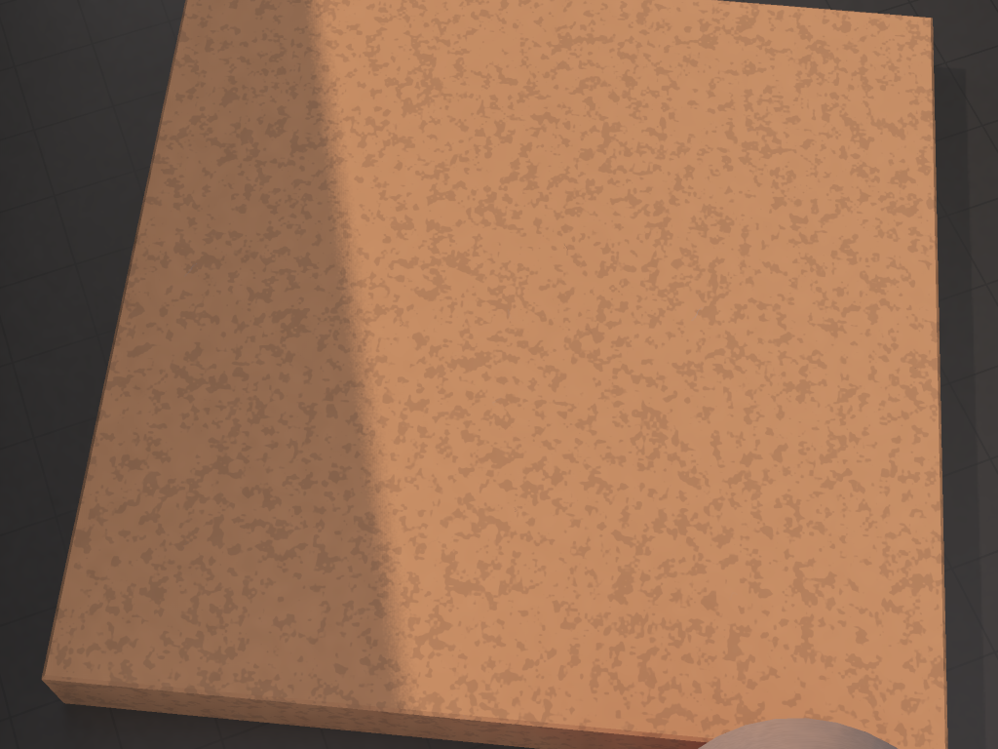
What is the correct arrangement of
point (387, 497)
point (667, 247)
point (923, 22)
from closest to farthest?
point (387, 497) → point (667, 247) → point (923, 22)

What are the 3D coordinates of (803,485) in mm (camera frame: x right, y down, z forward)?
(69, 25, 378)

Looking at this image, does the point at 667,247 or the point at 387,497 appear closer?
the point at 387,497

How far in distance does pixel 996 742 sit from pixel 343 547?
15.5cm

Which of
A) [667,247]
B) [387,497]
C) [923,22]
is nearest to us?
[387,497]

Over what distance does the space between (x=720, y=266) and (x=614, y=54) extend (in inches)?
2.62

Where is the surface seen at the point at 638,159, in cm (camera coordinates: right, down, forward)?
(3.5, -5.4, 41.5)

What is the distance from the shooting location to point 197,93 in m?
0.421

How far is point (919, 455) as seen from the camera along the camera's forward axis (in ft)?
1.253

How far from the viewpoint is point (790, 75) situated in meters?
0.426

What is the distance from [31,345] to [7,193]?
4.6cm

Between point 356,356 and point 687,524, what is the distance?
0.087m

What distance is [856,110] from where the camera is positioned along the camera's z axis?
16.59 inches

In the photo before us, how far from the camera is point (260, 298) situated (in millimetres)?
397

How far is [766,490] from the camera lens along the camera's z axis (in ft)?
1.240

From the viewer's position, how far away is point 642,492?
37.7 cm

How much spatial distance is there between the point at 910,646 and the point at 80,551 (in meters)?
0.184

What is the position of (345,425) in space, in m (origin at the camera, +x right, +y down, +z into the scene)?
(-0.035, 0.012, 0.383)

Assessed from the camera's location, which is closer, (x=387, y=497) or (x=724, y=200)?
(x=387, y=497)

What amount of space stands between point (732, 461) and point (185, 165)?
0.153 m

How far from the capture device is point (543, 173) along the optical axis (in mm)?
413

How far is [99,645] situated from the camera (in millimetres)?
361
